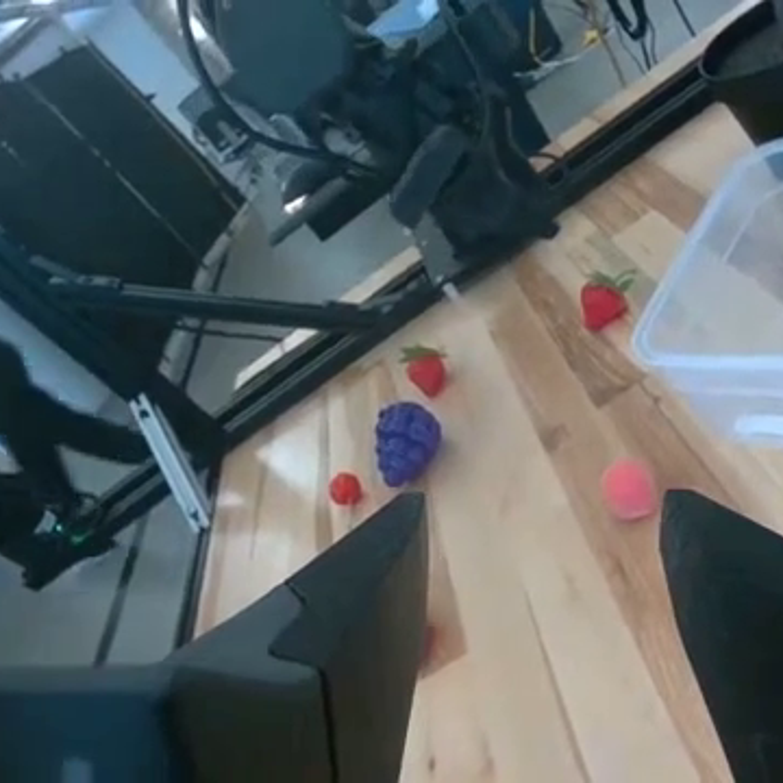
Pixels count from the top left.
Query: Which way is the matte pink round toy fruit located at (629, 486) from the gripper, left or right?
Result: right
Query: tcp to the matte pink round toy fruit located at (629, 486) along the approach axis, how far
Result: 24.2 centimeters
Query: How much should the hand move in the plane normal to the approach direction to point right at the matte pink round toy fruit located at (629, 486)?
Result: 6.8 centimeters to the right and 12.2 centimeters down
